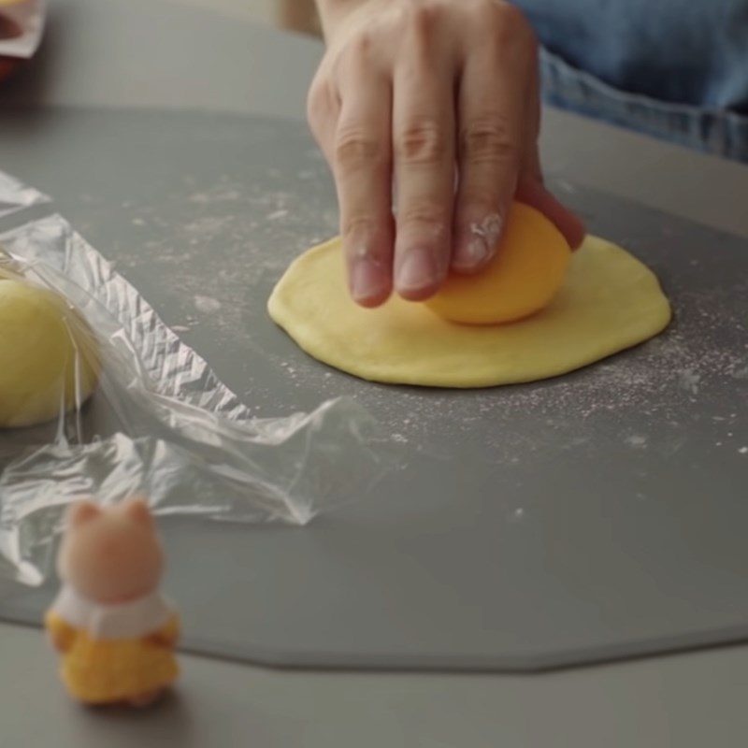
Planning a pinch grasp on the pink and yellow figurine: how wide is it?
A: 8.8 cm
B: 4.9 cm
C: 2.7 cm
C
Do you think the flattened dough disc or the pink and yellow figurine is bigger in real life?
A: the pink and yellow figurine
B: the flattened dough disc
B
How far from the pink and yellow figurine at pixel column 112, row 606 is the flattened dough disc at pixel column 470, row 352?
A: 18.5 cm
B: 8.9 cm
A
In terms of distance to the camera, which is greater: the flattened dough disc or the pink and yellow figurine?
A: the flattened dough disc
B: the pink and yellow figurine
A
